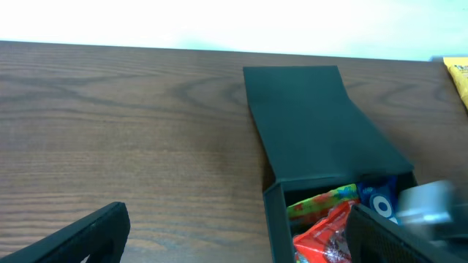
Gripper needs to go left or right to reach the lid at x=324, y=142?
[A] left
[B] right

B

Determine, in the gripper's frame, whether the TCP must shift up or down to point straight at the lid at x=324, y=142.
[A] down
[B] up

A

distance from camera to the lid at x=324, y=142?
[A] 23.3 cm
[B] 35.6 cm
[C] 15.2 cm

B

